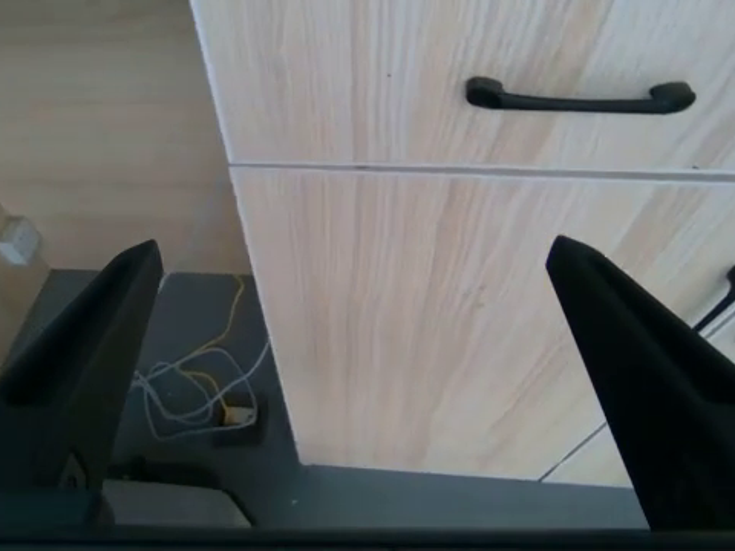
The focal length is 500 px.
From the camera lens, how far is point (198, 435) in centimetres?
104.2

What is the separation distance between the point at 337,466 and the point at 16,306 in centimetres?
84.7

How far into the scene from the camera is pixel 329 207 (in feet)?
1.352

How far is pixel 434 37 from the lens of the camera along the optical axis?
0.286m

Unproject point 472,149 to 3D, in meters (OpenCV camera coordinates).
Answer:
(0.073, -0.089, 0.362)

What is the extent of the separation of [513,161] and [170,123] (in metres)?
0.718

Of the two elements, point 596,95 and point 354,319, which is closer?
point 596,95

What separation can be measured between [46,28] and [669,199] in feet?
2.871

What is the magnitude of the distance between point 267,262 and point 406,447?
529 millimetres

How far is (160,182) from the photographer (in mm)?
1006

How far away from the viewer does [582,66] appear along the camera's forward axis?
1.002ft

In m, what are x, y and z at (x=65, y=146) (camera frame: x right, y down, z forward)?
(-0.594, -0.255, 0.933)

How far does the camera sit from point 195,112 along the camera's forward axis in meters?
0.865

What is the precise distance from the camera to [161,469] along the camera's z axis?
39.59 inches

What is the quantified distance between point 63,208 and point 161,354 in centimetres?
39.8

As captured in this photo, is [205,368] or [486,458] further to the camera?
[205,368]

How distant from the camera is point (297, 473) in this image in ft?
3.293

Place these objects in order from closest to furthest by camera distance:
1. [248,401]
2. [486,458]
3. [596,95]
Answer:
[596,95], [486,458], [248,401]

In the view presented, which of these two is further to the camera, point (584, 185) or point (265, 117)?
point (584, 185)

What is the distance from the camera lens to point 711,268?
492 millimetres

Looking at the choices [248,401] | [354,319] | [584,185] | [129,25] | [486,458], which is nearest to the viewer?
[584,185]

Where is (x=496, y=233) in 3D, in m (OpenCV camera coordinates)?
(0.111, -0.037, 0.445)

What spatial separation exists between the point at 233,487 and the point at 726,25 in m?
1.014
